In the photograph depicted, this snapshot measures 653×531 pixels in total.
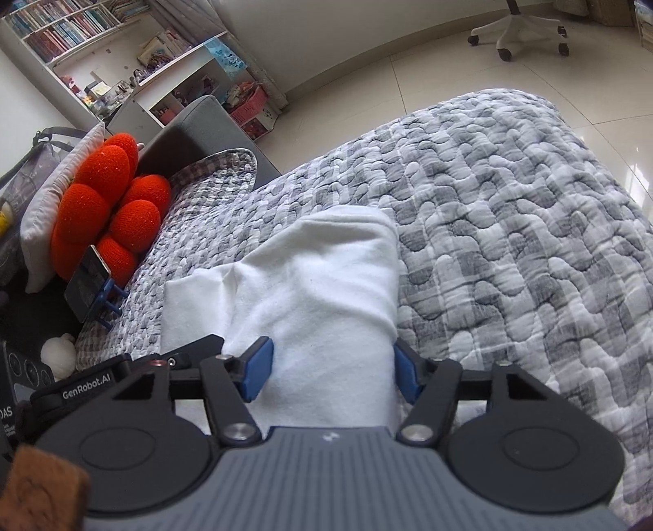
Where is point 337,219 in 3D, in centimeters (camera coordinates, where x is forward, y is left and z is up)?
(17.0, -0.5, 2.9)

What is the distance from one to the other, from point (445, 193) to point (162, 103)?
5.732 ft

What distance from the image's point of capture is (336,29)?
1472 millimetres

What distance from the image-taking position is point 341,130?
1.27 meters

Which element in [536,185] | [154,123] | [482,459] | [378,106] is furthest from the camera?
[378,106]

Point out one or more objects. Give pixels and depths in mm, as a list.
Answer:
- blue stand (104, 299): 444 mm
- orange bobble cushion (110, 204): 527 mm
- quilt (510, 204): 167 mm

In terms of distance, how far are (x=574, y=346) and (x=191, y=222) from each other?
563 mm

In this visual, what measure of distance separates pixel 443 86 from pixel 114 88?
5.078 ft

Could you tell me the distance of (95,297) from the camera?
0.45 meters

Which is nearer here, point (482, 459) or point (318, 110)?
point (482, 459)

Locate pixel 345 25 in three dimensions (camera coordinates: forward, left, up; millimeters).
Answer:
(1442, -104, 1546)

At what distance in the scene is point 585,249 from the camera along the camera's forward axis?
124 mm

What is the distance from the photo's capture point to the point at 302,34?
1513 mm

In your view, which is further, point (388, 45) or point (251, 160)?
point (388, 45)

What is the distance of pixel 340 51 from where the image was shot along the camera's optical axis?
1607mm

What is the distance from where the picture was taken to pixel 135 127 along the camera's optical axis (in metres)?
1.00

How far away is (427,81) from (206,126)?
1.05 m

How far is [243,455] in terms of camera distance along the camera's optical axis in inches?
1.96
